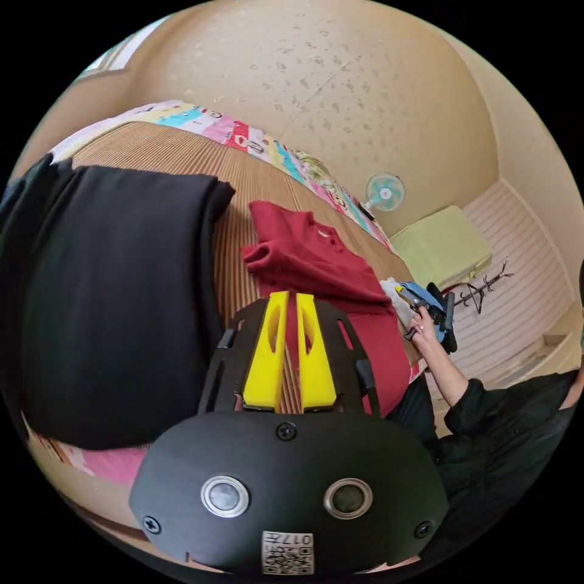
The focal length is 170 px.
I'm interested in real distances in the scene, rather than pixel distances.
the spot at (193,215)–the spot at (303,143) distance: 163 cm
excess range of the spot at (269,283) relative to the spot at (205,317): 15 cm
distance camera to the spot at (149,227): 15 cm
